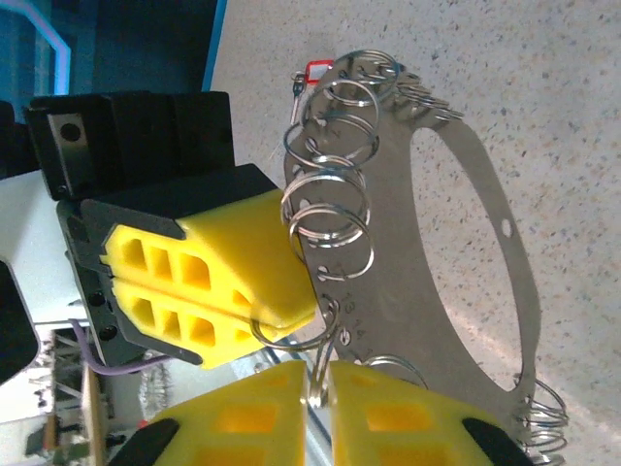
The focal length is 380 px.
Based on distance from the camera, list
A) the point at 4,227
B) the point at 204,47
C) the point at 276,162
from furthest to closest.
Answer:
the point at 204,47 → the point at 276,162 → the point at 4,227

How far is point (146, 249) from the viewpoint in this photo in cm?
10.8

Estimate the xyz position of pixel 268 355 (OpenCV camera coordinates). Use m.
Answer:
(-0.049, 0.134, 0.427)

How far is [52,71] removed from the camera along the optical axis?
58.0 centimetres

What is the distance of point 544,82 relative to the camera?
203 millimetres

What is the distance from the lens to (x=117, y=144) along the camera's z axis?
5.21 inches

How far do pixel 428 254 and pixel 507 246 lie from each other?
0.182 ft

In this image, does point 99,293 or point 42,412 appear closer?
point 99,293

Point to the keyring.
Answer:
(485, 209)

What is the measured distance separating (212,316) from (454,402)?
0.065 meters

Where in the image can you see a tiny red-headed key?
(315,70)

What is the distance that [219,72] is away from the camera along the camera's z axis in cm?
60.2

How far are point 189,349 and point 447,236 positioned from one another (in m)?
0.188

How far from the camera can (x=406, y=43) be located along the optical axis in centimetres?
28.5

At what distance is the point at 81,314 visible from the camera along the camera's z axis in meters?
0.152

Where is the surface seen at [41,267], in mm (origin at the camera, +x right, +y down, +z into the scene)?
(-98, 11, 136)

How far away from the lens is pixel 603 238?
0.589ft

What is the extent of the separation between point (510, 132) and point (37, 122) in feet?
0.743

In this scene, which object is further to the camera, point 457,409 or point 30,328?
point 30,328
